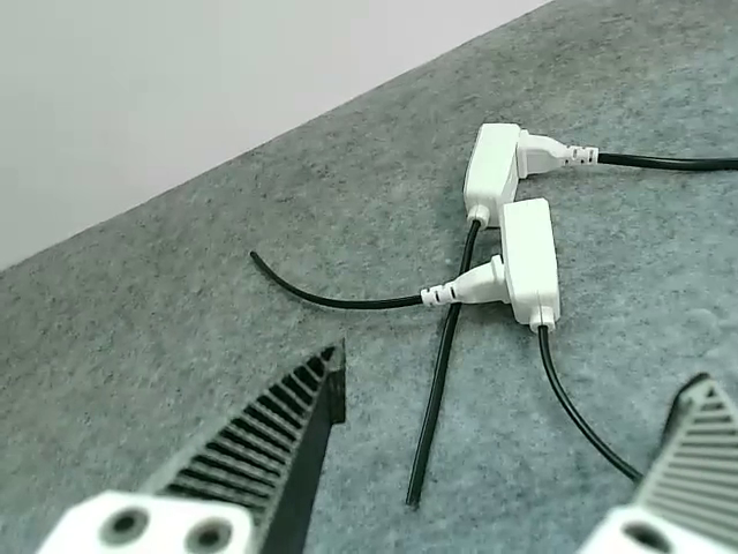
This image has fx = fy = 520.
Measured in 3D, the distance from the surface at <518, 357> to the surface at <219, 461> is 15.5 centimetres.
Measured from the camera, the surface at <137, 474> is 24.6 centimetres away.
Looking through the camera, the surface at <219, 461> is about 8.7 centimetres away.
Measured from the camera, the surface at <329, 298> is 27.1 centimetres away.
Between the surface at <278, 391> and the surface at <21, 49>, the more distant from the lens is the surface at <21, 49>.
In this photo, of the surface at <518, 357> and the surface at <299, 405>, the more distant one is the surface at <518, 357>.
